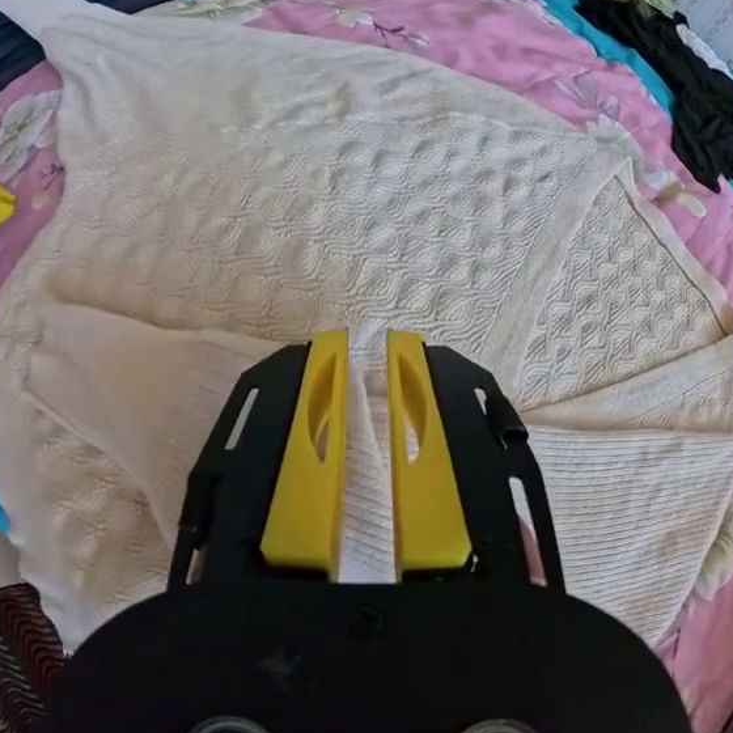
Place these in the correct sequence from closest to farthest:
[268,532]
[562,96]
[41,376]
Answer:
[268,532] < [41,376] < [562,96]

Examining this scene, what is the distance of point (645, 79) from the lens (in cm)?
43.6

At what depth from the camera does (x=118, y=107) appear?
266 mm

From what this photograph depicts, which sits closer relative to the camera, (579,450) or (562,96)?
(579,450)

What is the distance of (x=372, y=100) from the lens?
29.4cm

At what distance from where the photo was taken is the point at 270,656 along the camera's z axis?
43mm

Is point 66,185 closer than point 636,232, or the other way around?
point 66,185

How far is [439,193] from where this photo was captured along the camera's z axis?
28.6cm

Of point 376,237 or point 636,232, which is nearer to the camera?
point 376,237

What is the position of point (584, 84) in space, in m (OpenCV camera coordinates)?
(0.312, -0.391, 0.367)

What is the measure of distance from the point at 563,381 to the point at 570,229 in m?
0.152

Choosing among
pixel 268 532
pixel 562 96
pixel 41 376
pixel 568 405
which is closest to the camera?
pixel 268 532

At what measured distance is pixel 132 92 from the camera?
0.272m

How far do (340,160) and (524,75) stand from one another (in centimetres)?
31.1

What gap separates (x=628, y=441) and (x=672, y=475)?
65 millimetres

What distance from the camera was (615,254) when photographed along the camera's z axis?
31.5 centimetres

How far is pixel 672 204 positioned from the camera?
0.343 meters

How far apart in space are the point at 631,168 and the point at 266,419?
50.1 cm

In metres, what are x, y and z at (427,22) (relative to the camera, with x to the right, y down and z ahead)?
(0.082, -0.456, 0.353)

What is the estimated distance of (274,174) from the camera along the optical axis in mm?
259

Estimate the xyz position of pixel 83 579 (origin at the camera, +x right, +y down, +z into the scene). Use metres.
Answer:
(-0.193, 0.151, 0.186)

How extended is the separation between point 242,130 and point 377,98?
134 millimetres

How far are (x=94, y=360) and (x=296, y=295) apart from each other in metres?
0.148
